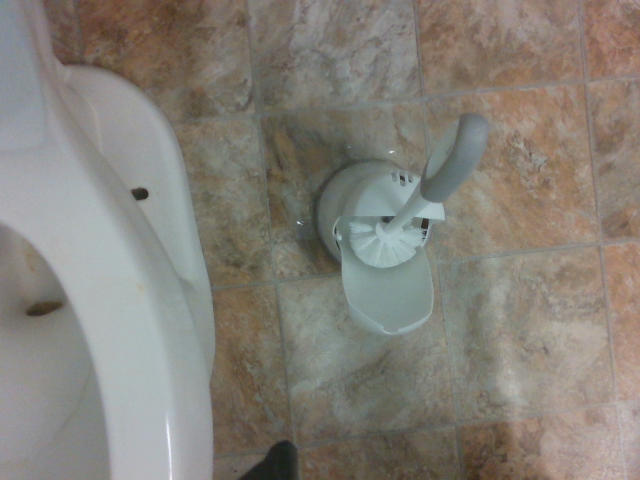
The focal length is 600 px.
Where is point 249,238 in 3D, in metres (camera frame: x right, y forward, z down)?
(-0.086, 0.721, 0.007)

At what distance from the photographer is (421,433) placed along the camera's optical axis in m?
0.734

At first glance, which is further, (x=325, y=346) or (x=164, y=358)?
(x=325, y=346)

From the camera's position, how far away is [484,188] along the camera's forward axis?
0.737 m

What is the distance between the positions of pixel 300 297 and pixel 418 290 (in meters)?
0.170

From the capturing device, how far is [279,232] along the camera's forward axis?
0.723 m

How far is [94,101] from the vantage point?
0.688 metres

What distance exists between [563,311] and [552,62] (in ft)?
0.993

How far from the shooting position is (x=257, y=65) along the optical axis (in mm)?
721

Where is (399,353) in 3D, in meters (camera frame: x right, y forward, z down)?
(0.094, 0.732, 0.146)

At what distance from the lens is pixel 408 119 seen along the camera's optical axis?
28.82 inches

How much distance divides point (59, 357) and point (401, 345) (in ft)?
1.251

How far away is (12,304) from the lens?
0.595m

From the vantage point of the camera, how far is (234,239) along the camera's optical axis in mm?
720

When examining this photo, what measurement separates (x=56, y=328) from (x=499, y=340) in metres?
0.494

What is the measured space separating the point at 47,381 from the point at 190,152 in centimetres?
30.3

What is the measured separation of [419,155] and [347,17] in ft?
0.609

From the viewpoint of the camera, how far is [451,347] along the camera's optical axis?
73.6 centimetres

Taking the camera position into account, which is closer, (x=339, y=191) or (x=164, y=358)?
(x=164, y=358)

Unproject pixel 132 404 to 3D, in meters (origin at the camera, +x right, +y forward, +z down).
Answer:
(-0.107, 0.347, 0.098)

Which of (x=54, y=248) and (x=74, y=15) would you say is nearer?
(x=54, y=248)
